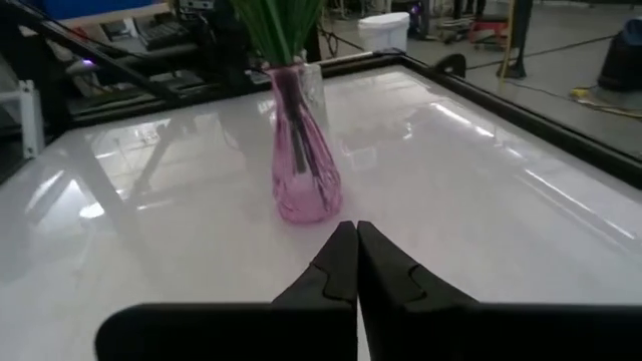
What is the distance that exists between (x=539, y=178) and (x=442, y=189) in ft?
0.32

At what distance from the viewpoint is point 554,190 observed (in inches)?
12.44

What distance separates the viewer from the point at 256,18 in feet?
0.79

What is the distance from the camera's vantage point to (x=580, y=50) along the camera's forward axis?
9.988 ft

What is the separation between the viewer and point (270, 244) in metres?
0.30

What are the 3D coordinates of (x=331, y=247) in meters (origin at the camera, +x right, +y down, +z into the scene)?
(0.001, 0.016, 0.082)

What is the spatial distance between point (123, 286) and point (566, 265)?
359 mm

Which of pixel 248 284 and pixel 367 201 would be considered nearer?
pixel 248 284

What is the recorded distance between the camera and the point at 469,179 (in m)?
0.34

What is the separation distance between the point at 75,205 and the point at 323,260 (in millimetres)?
453

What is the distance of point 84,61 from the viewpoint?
25.95 inches

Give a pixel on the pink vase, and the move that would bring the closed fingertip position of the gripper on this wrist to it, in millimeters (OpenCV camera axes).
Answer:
(301, 160), offset (-33, -38, 184)

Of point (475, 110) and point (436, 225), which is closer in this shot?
point (436, 225)

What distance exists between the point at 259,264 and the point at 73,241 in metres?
0.22

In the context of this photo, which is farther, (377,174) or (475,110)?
(475,110)

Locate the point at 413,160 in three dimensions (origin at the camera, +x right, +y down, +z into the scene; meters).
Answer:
(0.106, -0.026, 0.391)

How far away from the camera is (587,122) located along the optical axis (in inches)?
78.49

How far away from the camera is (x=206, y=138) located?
52.7cm
